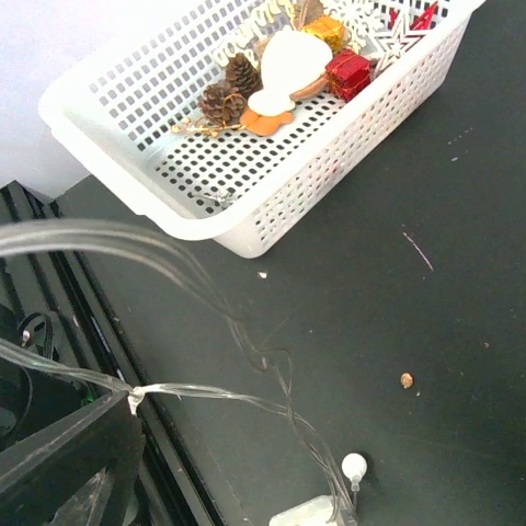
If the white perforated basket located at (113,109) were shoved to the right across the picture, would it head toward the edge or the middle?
The middle

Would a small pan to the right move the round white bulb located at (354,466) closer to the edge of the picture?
No

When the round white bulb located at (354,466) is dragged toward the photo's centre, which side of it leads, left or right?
Left

